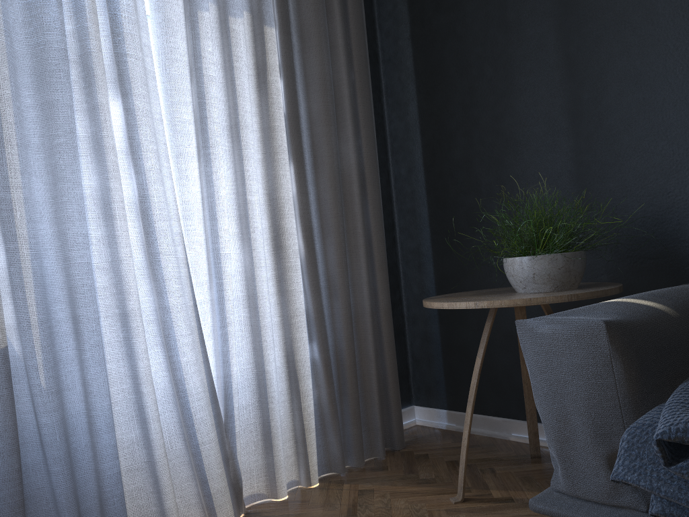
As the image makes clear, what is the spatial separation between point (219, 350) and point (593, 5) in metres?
1.67

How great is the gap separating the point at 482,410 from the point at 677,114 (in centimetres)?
130

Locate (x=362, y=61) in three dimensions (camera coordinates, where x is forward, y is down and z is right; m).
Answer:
(2.34, -0.81, 0.07)

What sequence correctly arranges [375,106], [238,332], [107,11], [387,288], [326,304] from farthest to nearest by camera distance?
[375,106] > [387,288] > [326,304] > [238,332] > [107,11]

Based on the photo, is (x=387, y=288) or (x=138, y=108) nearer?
(x=138, y=108)

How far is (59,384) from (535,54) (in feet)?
6.20

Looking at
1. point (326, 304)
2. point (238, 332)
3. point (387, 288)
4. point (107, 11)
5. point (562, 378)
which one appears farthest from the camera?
point (387, 288)

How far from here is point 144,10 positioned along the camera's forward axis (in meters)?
1.78

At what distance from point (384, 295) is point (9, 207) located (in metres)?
1.33

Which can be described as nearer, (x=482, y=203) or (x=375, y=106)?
(x=482, y=203)

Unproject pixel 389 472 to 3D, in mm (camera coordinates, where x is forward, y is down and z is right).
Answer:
(2103, 722, 160)

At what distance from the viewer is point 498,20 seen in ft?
7.43

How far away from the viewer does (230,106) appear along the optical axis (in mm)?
1948

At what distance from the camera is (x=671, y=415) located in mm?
1008

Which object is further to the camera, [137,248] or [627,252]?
[627,252]

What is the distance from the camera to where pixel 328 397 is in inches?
83.2

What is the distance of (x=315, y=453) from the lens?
205 centimetres

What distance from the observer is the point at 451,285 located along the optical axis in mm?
2518

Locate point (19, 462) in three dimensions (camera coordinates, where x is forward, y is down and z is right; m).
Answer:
(1.43, 0.47, -0.78)

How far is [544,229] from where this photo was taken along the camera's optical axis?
5.60ft

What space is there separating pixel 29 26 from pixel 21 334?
31.4 inches

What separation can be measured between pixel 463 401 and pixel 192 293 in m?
1.29

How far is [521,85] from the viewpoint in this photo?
7.27 ft
